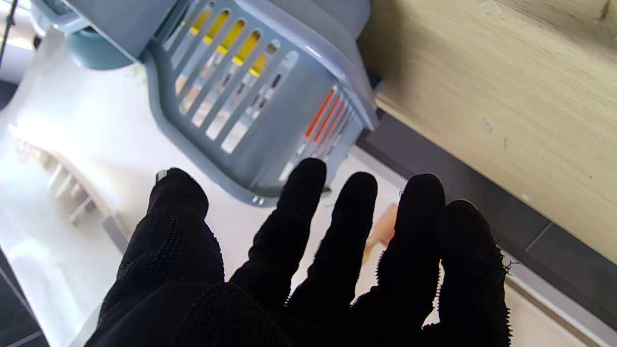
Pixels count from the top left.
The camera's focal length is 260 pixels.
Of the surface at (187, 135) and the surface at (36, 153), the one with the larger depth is the surface at (36, 153).
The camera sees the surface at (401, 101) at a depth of 420 millimeters.
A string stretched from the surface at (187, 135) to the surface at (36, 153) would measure 1123 millimeters.
